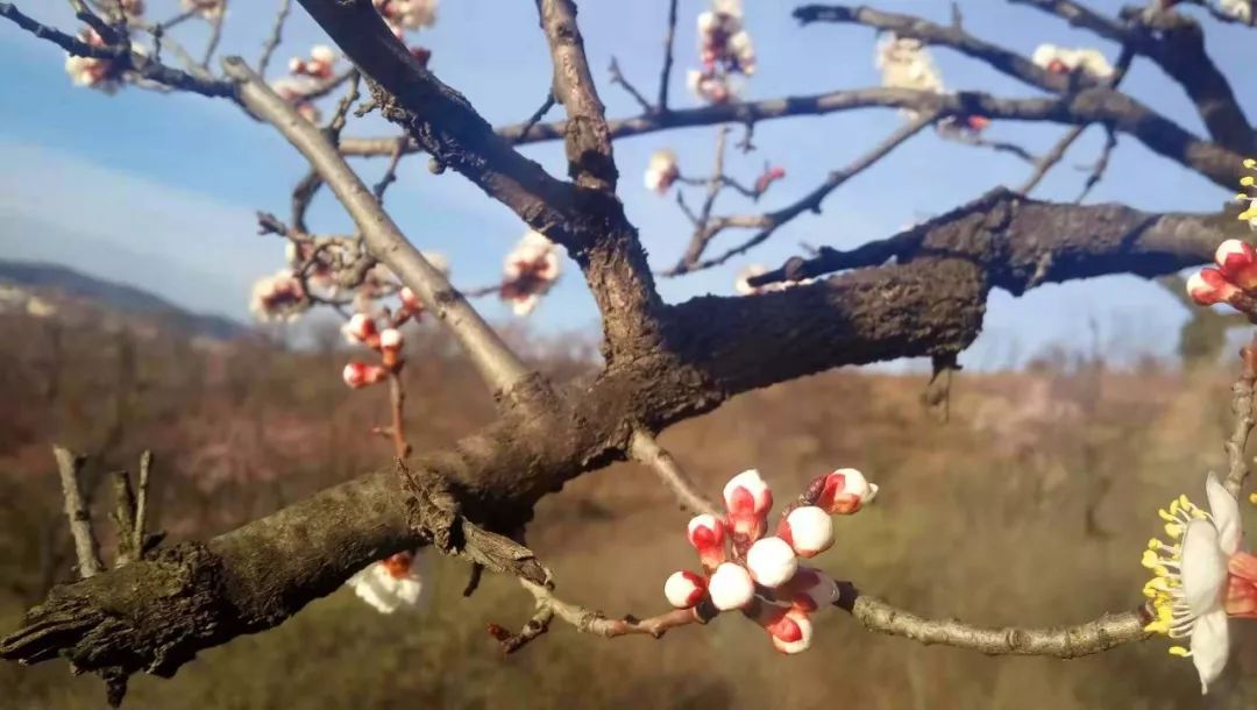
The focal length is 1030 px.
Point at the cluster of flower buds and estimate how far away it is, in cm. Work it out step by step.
Pixel: (769, 556)
Endpoints: (676, 608), (863, 476)
Size in pixels = √((863 − 676)² + (608 − 476)²) = 229 px
Actual size ≈ 3.6 cm
Depth = focal length × actual size / size in pixels = 1030 × 3.6 / 229 = 16.2 cm
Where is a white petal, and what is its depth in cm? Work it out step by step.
Pixel: (1204, 568)
Endpoints: (1200, 520), (1205, 613)
Size in pixels = √((1205 − 1200)² + (613 − 520)²) = 93 px
Actual size ≈ 1.4 cm
Depth = focal length × actual size / size in pixels = 1030 × 1.4 / 93 = 15.5 cm
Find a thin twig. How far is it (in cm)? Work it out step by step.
Pixel: (383, 233)
Endpoints: (231, 57), (517, 383)
Size in pixels = √((517 − 231)² + (383 − 57)²) = 434 px
Actual size ≈ 11.2 cm
Depth = focal length × actual size / size in pixels = 1030 × 11.2 / 434 = 26.6 cm
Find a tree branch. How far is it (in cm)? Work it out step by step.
Pixel: (945, 106)
Endpoints: (342, 143), (1241, 156)
Size in pixels = √((1241 − 342)² + (156 − 143)²) = 899 px
Actual size ≈ 33.0 cm
Depth = focal length × actual size / size in pixels = 1030 × 33.0 / 899 = 37.8 cm
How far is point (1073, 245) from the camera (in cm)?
31.5
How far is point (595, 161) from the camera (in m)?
0.214
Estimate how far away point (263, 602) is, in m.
0.165
